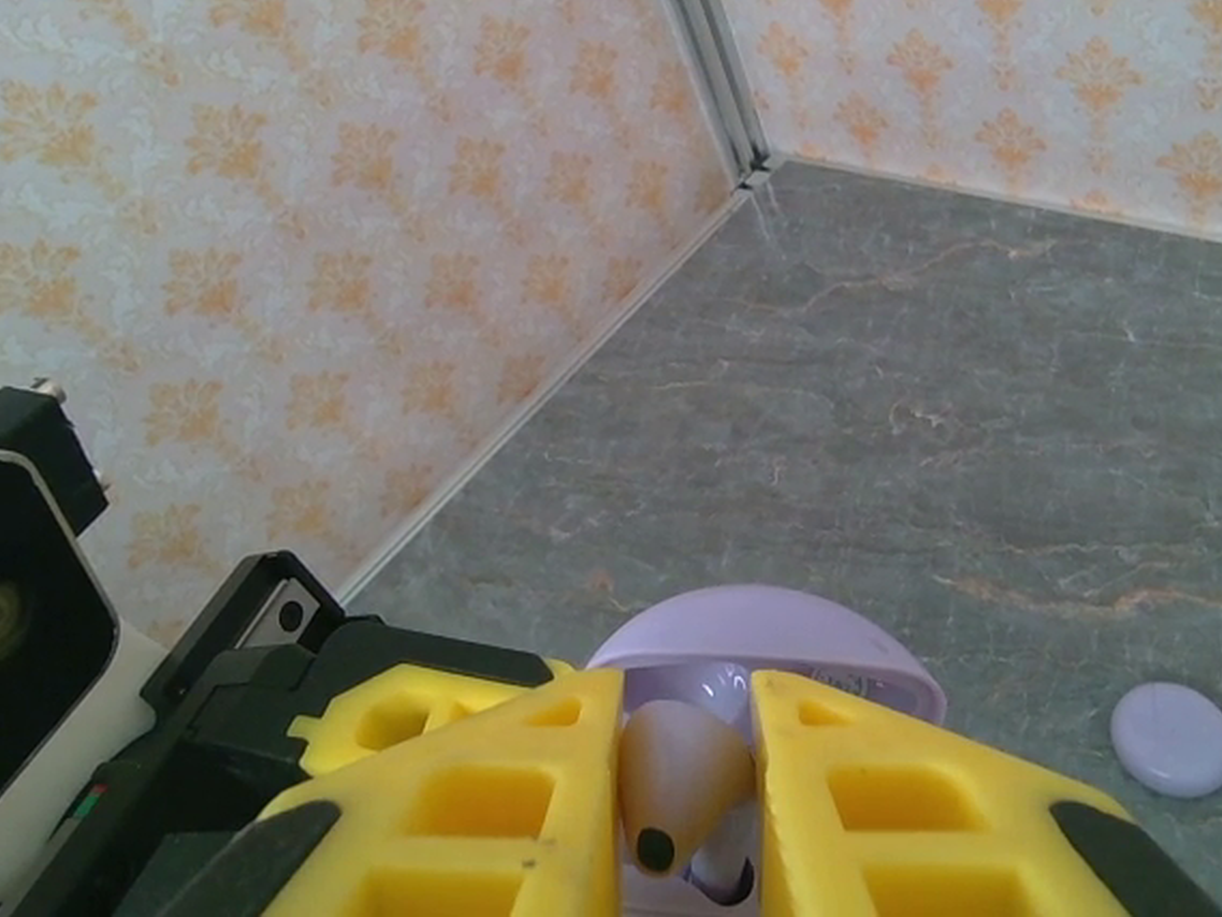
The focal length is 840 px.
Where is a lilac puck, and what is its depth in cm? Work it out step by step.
Position in the image: (1171, 739)
Opposite edges: (1149, 787), (1197, 691)
Span in pixels = sqrt((1197 - 1149)**2 + (787 - 691)**2) = 107 px
True span ~ 4.9 cm
Distance from the camera = focal length * true span / span in pixels = 840 * 4.9 / 107 = 38.5 cm
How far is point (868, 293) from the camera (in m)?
0.66
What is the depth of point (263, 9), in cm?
54.4
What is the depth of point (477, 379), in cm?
75.6
